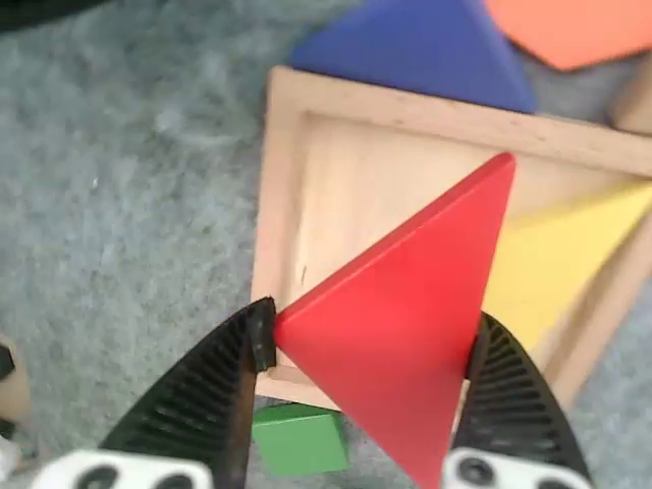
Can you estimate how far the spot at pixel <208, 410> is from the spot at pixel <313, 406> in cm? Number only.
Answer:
12.0
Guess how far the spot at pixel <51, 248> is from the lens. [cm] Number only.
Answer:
17.4
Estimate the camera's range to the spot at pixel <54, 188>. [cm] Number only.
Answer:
16.3
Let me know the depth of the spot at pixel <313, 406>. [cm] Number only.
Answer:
20.1
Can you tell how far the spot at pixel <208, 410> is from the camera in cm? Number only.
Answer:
8.9
